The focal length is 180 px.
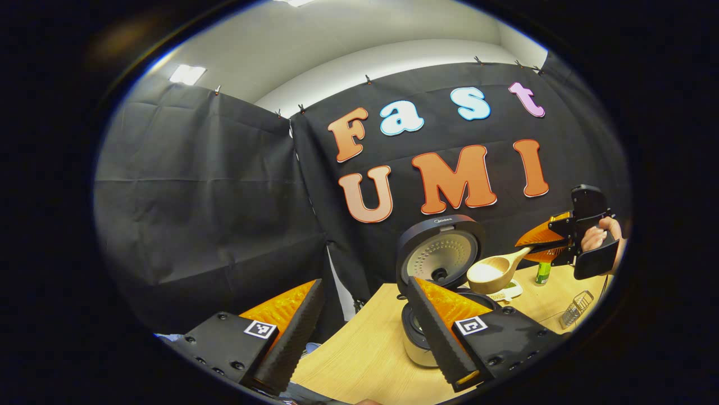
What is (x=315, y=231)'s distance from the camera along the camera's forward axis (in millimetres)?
1117

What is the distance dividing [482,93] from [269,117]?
52.90 inches

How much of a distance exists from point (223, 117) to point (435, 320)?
45.03 inches

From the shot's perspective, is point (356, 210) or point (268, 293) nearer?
point (268, 293)

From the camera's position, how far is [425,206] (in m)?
0.809

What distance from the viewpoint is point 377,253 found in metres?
1.016

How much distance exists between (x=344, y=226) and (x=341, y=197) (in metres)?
0.216

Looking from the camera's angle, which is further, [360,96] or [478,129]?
[360,96]

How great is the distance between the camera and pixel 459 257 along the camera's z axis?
0.383 m

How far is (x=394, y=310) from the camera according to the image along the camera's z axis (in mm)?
591

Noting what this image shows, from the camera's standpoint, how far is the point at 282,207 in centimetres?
94.5

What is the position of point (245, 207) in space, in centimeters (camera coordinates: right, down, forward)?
(-54.1, 1.6, 72.5)

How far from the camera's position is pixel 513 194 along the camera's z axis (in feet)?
1.925

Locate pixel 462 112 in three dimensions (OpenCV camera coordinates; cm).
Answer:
(50.5, -51.9, 67.0)

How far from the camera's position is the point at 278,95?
4.617 ft

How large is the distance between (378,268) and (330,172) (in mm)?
749

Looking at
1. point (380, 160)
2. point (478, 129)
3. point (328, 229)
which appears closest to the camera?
point (478, 129)

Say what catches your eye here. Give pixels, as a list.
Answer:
- wooden spoon [493, 271]
- rice cooker [422, 337]
- table [360, 360]
